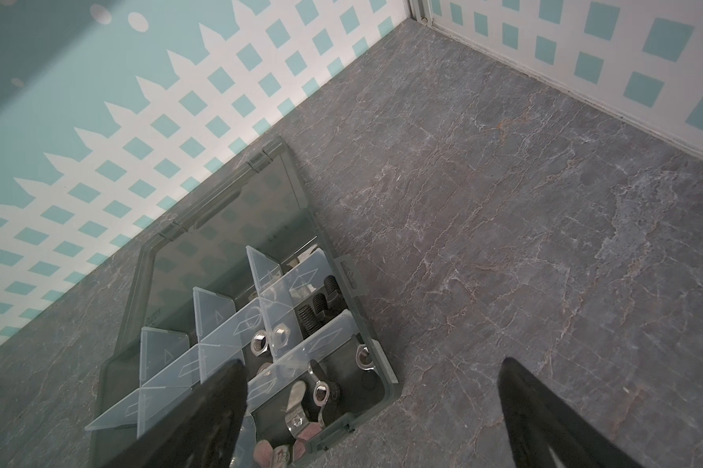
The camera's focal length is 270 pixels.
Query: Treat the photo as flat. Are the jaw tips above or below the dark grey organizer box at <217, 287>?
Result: below
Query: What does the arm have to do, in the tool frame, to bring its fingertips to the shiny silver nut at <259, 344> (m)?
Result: 0.120 metres left, 0.147 metres down, 0.143 metres forward
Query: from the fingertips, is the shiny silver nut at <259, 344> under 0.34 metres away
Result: yes
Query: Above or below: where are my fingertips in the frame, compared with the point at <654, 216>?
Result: below
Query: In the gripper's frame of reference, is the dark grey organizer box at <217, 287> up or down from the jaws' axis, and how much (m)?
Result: 0.110 metres down
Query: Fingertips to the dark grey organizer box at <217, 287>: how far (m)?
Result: 0.281 metres
